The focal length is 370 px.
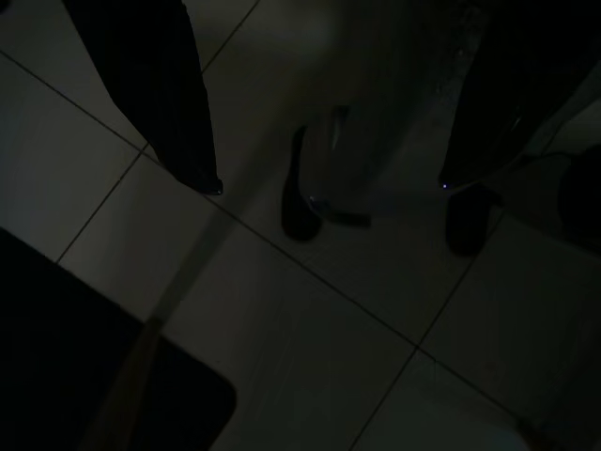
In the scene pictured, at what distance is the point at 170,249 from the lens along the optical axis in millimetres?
643

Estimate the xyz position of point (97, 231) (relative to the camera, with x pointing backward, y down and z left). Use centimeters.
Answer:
(-63.9, 0.0, 34.9)

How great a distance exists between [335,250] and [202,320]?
261 mm

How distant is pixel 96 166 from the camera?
2.114 ft

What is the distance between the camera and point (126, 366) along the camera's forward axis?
18.32 inches

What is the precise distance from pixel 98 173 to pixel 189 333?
319mm

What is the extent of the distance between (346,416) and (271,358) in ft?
0.546

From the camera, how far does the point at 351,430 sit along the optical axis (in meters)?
0.646

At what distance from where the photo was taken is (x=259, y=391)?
643 mm

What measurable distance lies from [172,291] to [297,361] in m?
0.247

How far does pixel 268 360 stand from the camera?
64.5 centimetres

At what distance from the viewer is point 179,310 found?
640mm

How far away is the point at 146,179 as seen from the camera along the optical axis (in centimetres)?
64.6

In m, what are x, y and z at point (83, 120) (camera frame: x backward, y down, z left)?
(-0.646, -0.194, 0.379)

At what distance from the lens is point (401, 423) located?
65.0cm

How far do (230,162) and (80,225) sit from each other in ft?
0.918

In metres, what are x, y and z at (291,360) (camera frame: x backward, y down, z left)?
(-0.646, 0.223, 0.015)

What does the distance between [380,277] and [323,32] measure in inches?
17.53
